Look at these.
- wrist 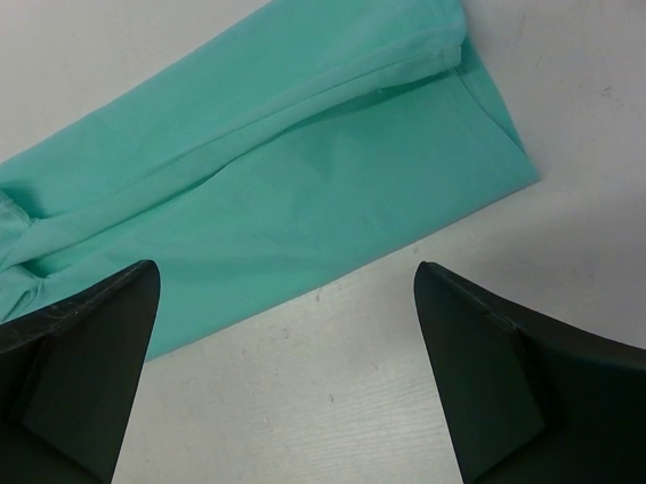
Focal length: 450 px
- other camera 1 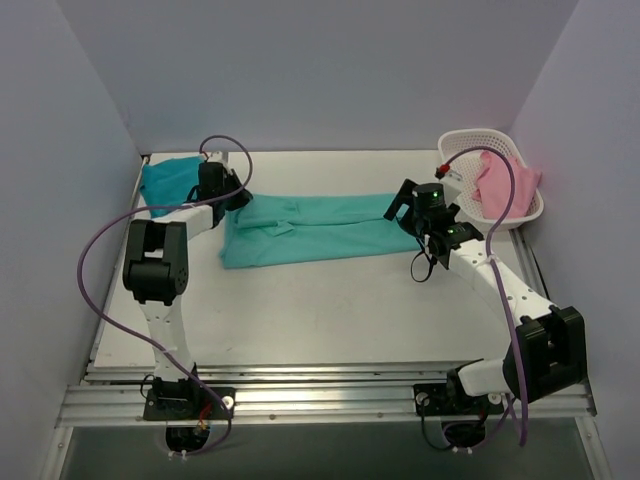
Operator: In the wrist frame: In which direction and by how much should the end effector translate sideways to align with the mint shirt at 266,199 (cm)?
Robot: left 1.2 centimetres
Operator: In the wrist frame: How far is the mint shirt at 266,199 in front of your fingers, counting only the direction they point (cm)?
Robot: around 13.6 centimetres
